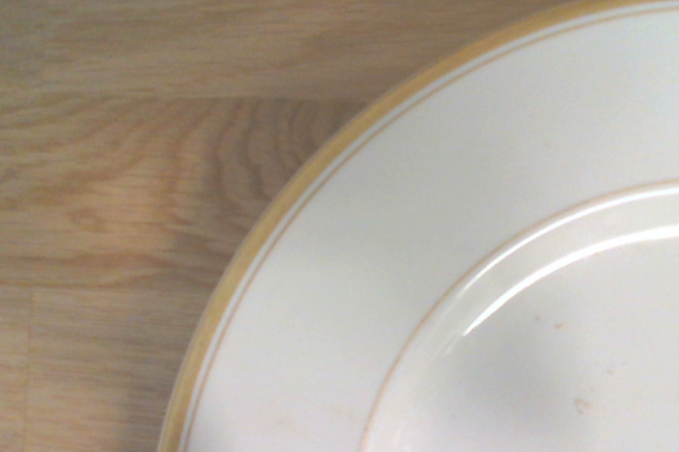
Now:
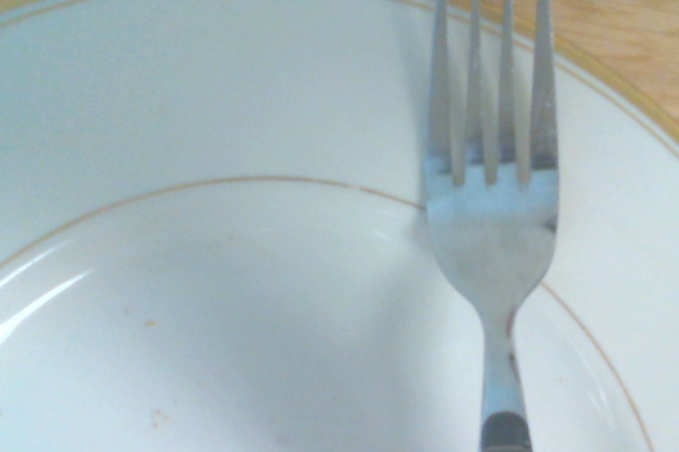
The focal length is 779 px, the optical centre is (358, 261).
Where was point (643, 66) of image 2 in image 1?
out of view
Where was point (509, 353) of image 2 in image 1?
out of view
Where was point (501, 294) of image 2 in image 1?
out of view
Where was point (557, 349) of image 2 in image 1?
out of view
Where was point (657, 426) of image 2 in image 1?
out of view
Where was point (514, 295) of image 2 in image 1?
out of view
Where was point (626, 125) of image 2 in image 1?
out of view
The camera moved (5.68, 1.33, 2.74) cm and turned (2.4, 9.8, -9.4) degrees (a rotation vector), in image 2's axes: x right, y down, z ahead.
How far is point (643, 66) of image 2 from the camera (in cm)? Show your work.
Same point in image 1: out of view, so can't triangulate
Depth ≈ 18.7 cm
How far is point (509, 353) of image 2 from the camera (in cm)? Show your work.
Same point in image 1: out of view, so can't triangulate
Depth ≈ 15.0 cm
